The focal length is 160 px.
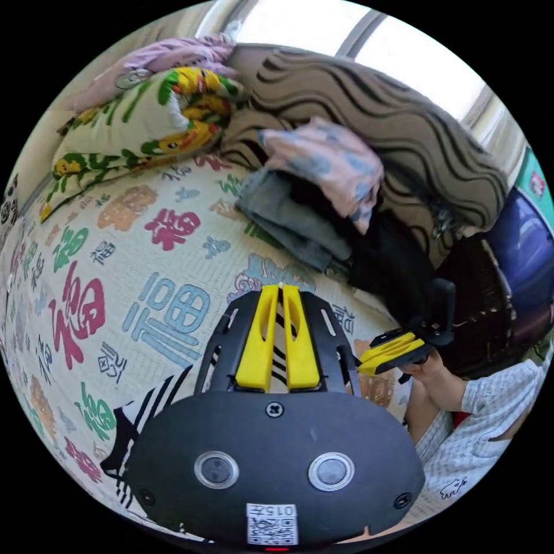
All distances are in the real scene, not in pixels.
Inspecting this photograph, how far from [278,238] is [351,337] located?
0.30 m

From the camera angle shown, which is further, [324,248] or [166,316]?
[324,248]

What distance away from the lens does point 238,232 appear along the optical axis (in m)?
0.37

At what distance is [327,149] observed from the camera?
286 mm

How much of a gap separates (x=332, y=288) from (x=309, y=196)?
238 mm

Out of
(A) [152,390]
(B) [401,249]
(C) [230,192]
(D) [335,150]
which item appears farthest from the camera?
(C) [230,192]

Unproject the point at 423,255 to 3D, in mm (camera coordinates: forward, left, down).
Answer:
(374, -439, -85)

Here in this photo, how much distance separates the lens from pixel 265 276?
1.132 ft

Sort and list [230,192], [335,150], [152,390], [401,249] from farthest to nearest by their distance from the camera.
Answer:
[230,192], [401,249], [335,150], [152,390]

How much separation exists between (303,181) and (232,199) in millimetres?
204

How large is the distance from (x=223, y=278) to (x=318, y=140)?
378mm

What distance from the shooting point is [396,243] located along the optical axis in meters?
0.35

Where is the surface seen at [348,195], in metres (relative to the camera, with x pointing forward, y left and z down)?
(0.288, -0.142, -0.181)

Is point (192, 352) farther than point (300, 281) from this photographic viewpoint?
No

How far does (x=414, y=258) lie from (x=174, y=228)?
633 mm

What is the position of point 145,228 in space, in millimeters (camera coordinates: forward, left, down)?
(298, 325, -133)

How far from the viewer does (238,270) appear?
0.33 metres

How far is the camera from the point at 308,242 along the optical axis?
0.42 meters

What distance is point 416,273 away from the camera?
1.153 feet

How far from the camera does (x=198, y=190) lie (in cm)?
40.0

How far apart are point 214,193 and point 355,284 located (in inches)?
18.90

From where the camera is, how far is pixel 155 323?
0.23 meters
